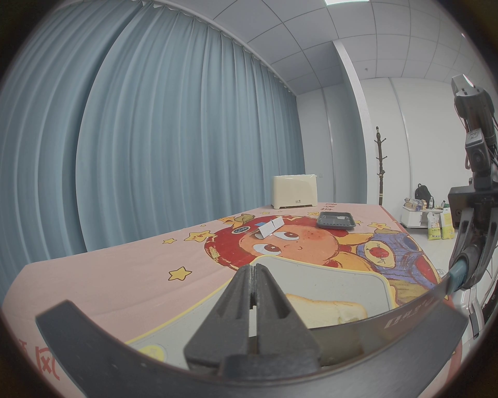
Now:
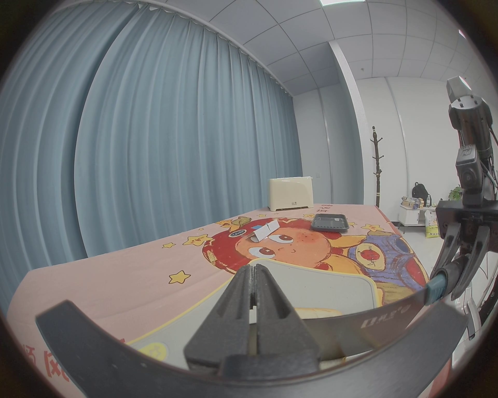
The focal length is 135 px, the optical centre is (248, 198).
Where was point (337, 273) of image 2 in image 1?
[347, 271]
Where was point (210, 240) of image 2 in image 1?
[212, 236]
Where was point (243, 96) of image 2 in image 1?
[246, 94]
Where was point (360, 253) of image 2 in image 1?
[369, 250]
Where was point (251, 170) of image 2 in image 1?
[254, 169]
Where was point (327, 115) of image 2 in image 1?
[331, 115]
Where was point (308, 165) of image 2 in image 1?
[311, 166]
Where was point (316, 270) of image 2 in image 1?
[325, 267]
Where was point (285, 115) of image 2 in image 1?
[289, 114]
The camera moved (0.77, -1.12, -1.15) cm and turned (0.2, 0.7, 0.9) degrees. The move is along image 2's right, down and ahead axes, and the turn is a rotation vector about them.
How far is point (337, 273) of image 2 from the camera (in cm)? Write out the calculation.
In image 1: (347, 271)
Lens distortion: too large to triangulate
Estimated depth ≈ 16.3 cm
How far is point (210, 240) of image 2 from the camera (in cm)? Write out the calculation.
In image 1: (212, 236)
Lens distortion: small
With the camera's turn undone = (212, 236) rotated by (-0.2, -0.7, -0.9) degrees = (211, 237)
Parallax in y = 237 − 240 = -3 px, too small to triangulate
Estimated depth ≈ 35.2 cm
